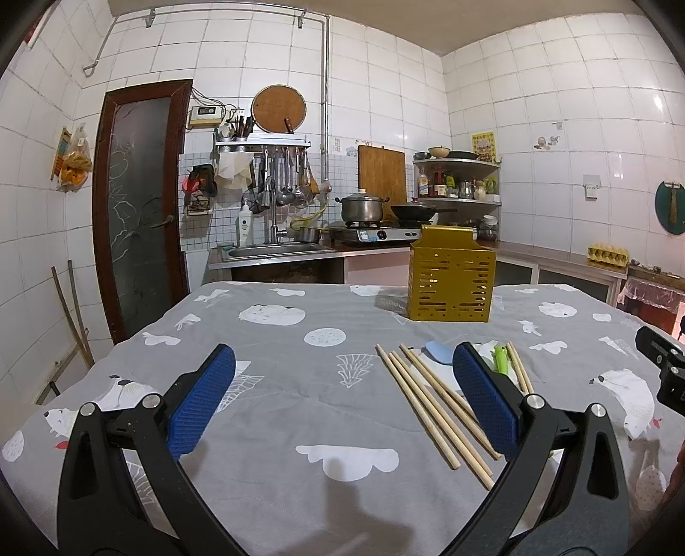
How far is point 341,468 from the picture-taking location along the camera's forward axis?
0.530 feet

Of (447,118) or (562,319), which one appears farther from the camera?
(447,118)

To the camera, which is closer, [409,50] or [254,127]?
[254,127]

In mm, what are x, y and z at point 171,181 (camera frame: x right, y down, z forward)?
(-1028, -547, 1284)

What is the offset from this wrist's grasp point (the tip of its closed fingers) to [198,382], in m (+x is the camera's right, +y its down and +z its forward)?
(-0.049, 0.003, -0.055)

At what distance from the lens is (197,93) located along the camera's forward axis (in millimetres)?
1204

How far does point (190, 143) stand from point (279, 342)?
5.002ft

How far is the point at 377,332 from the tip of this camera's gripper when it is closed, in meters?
0.286

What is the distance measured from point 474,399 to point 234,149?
1.622 meters

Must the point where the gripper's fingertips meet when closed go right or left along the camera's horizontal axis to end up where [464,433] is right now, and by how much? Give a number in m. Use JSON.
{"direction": "right", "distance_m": 0.110}

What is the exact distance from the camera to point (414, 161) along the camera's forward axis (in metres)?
2.029

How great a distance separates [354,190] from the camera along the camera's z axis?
6.061ft

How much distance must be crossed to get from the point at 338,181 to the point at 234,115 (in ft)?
2.782

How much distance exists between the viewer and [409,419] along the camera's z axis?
215mm

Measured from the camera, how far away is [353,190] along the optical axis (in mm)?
1840

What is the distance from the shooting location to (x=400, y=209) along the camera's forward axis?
167.4cm

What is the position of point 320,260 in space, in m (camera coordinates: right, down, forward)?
(-0.108, -0.058, 1.305)

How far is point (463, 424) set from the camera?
19.9 centimetres

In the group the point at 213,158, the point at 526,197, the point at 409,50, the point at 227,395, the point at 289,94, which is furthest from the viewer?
the point at 409,50

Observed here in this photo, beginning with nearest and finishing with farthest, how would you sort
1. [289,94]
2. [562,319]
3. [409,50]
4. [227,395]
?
[227,395] < [562,319] < [289,94] < [409,50]

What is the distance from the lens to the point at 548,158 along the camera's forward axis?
1393 millimetres

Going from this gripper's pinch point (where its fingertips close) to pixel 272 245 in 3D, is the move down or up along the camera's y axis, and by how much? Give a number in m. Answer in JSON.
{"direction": "up", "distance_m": 0.188}

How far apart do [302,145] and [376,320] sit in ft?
4.689

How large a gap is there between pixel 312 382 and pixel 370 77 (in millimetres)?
2255

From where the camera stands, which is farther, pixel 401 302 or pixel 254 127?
pixel 254 127

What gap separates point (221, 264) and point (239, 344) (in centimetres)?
73.6

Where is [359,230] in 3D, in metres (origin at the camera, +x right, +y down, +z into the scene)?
(0.088, -0.214, 1.353)
